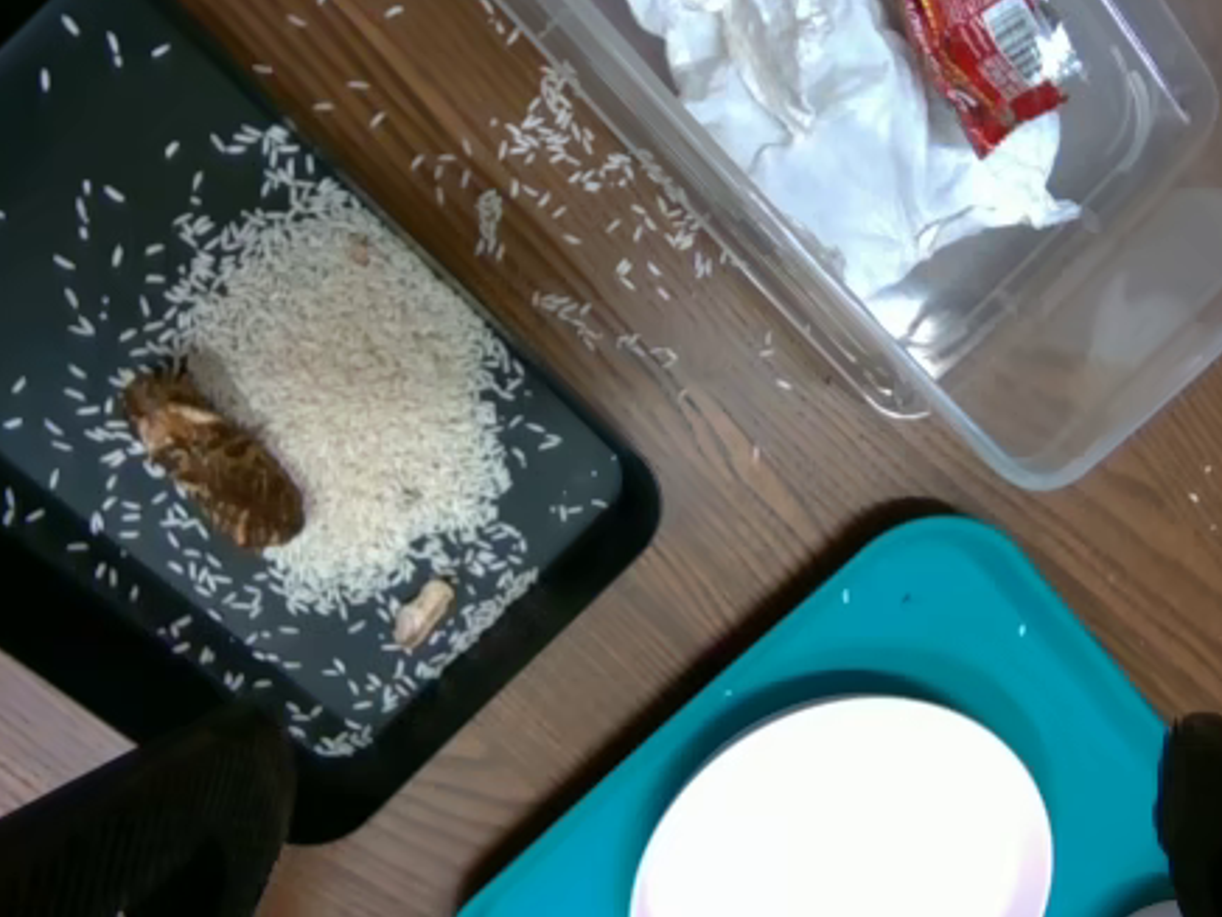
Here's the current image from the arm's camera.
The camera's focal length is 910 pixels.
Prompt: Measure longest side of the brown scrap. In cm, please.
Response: 7.4 centimeters.

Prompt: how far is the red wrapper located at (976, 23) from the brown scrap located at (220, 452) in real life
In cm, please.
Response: 30.0 centimeters.

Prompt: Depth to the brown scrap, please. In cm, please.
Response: 30.4 centimeters.

